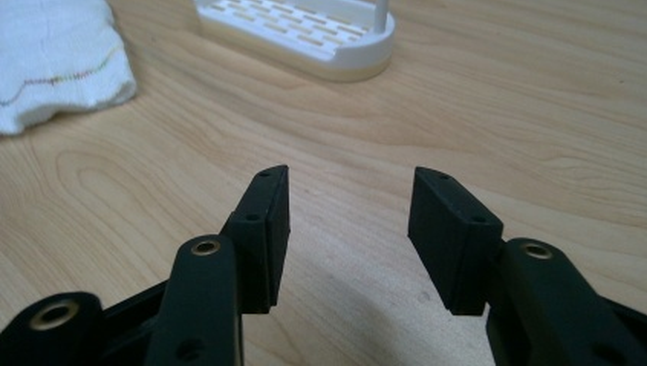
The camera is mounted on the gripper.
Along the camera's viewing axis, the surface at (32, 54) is 9 in out.
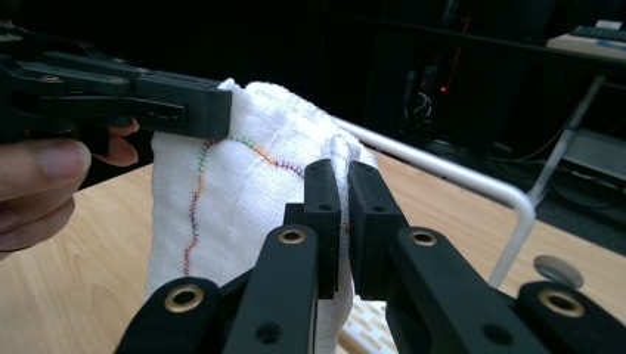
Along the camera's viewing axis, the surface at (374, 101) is 60 in out.
